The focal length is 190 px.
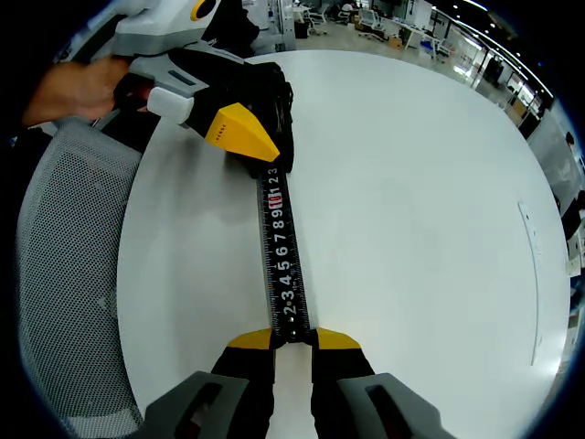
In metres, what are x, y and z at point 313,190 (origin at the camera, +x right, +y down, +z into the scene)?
(0.015, -0.035, 0.157)

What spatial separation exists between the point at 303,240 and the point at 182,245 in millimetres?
106

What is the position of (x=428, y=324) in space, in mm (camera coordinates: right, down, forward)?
(107, 73, 116)

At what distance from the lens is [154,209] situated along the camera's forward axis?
165mm

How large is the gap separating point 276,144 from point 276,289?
103mm

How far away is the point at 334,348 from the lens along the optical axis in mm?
78

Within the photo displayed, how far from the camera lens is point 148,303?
136mm

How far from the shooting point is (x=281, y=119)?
126 mm

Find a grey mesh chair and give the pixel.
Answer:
(73, 274)

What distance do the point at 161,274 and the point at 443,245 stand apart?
0.255 metres

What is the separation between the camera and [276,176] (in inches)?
5.47

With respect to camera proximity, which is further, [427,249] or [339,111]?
[339,111]

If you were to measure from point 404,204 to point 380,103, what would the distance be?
0.150 meters

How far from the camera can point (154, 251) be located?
0.495 feet

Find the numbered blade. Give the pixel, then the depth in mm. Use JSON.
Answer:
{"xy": [281, 264], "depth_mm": 118}

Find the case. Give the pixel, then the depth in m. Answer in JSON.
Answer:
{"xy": [264, 95], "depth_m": 0.115}

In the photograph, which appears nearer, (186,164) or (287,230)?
(287,230)

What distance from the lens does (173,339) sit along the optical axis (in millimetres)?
125

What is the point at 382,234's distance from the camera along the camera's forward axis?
14.1 cm

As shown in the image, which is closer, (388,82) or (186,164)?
(186,164)
